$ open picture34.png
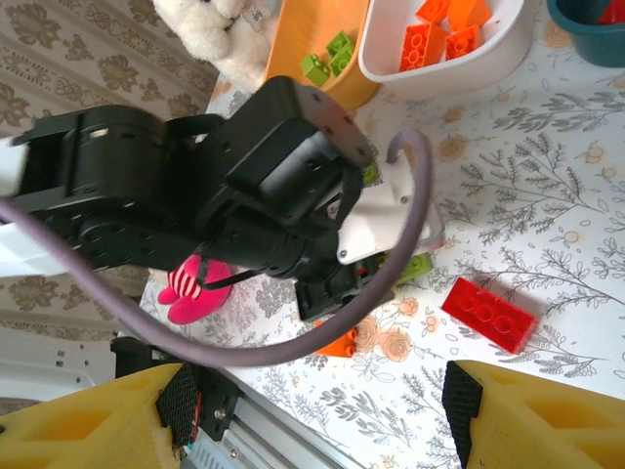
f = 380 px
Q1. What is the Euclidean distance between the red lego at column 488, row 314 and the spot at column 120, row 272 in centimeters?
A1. 70.1 cm

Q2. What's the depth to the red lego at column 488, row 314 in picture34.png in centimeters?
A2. 29.1 cm

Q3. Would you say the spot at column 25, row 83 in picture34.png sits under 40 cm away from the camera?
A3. No

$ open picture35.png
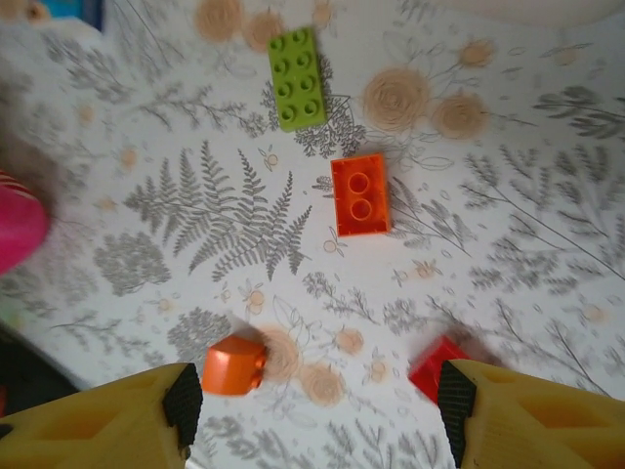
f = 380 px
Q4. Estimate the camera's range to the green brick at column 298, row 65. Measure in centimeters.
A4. 24.8 cm

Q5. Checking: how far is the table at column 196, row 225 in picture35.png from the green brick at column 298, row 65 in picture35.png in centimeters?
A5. 13.6 cm

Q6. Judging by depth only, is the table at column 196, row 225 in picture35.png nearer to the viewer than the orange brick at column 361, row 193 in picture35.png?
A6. No

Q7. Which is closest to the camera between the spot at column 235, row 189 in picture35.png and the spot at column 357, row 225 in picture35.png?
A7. The spot at column 357, row 225 in picture35.png

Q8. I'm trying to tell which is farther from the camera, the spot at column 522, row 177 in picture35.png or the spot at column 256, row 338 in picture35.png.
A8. The spot at column 256, row 338 in picture35.png

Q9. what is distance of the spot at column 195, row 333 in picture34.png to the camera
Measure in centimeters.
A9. 57.7 cm

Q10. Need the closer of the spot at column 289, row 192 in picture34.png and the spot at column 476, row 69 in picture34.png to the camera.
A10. The spot at column 289, row 192 in picture34.png

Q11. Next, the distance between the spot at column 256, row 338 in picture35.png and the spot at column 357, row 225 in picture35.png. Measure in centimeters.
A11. 11.6 cm

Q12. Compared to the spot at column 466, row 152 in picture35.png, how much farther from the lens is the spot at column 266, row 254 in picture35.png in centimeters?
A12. 4.1 cm

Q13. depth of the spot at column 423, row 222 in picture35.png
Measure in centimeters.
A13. 24.3 cm

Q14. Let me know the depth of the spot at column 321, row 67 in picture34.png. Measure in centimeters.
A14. 51.4 cm

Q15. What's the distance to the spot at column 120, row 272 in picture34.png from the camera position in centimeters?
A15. 75.9 cm

